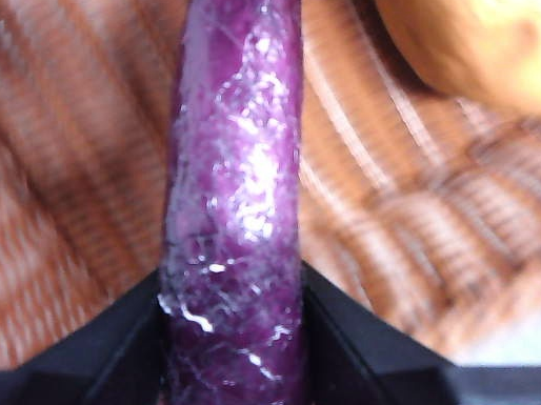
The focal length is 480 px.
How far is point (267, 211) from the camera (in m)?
0.09
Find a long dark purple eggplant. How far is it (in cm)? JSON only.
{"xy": [242, 190], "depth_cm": 8.8}
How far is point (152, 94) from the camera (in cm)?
17.4
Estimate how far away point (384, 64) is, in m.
0.18
